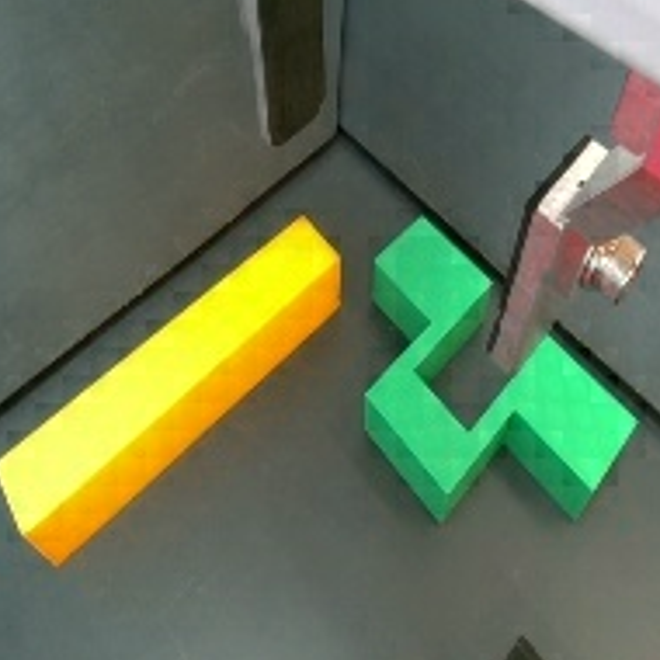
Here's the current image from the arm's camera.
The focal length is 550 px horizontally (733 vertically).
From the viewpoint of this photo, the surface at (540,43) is 28.0 centimetres away.
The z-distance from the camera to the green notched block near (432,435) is 28.5 centimetres.
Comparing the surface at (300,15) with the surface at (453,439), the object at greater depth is the surface at (453,439).
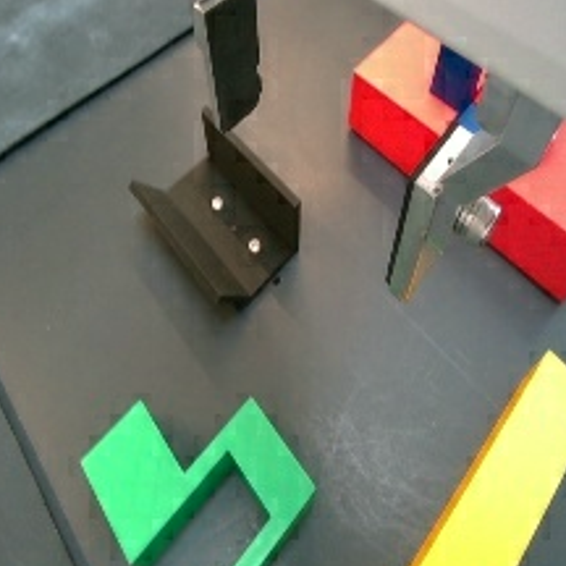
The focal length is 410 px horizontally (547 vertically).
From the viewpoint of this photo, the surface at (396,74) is 37.2 centimetres away.
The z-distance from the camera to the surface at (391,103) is 36.2 centimetres.
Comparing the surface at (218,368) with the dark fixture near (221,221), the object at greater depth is the dark fixture near (221,221).
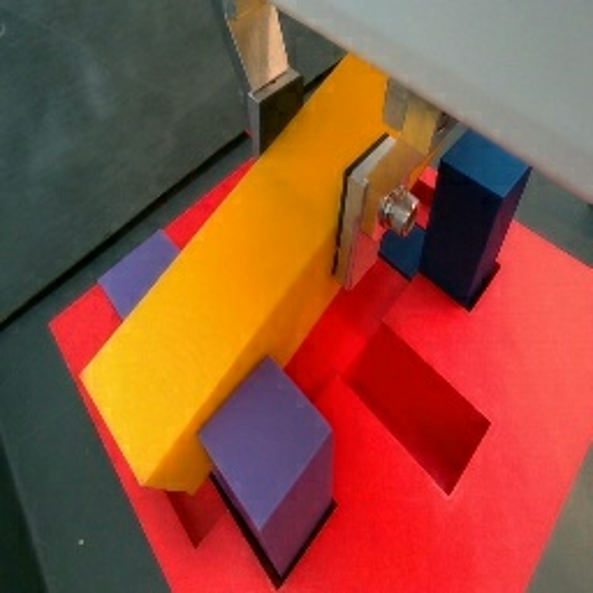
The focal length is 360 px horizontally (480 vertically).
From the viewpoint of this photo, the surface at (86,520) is 20.7 centimetres away.
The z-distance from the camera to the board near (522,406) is 16.3 centimetres.
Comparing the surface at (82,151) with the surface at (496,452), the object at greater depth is the surface at (82,151).
